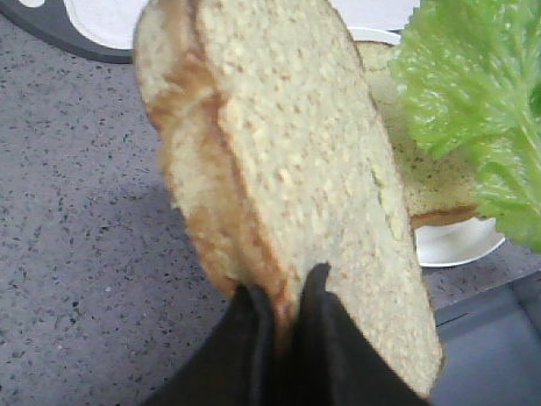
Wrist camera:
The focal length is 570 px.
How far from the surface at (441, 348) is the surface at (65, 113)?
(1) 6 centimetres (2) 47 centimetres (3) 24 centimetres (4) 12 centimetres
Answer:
3
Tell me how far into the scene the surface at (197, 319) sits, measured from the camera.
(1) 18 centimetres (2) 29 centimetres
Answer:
2
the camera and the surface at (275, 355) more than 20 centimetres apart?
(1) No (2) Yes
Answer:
1
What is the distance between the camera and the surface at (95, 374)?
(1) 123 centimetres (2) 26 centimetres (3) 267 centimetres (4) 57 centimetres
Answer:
2
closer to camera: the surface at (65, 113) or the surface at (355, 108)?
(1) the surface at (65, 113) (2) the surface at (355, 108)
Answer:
2
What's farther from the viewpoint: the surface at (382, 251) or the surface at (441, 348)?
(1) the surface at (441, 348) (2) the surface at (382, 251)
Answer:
1
